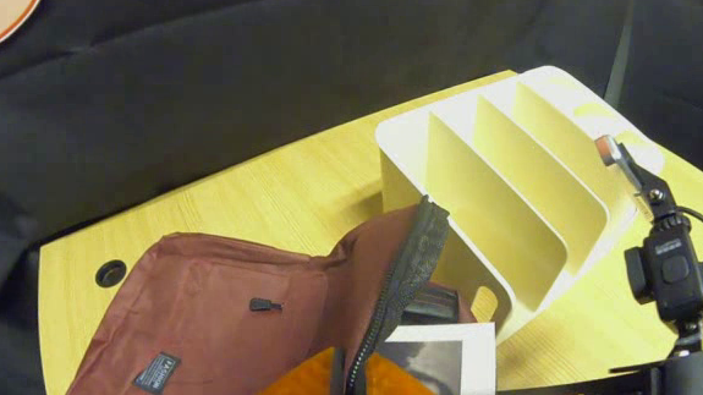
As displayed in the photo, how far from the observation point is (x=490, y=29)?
2.300 feet

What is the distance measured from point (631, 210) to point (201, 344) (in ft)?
1.720

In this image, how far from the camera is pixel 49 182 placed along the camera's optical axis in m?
0.466

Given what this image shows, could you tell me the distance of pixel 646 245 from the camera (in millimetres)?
162

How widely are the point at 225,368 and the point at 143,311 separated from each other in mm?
106

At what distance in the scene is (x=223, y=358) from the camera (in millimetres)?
313

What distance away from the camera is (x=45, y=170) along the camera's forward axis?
448mm

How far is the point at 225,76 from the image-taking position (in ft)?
1.675

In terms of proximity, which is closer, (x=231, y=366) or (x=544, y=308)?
(x=231, y=366)

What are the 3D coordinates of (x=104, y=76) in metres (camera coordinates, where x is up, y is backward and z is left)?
(0.178, -0.409, 0.317)

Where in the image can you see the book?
(444, 360)

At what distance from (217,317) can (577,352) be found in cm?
39.0

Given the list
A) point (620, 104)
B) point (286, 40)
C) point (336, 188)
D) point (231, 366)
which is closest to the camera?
point (231, 366)

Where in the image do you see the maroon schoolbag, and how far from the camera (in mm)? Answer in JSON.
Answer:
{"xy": [193, 339], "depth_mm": 323}

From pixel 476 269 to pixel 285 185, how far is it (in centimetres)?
37.5

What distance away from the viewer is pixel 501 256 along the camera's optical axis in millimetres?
432

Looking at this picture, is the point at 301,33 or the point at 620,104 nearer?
the point at 301,33

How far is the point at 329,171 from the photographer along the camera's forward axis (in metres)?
0.633

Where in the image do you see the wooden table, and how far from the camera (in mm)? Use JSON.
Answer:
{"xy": [292, 204], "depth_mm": 584}

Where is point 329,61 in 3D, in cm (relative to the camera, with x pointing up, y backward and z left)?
(24.3, -58.3, 3.3)
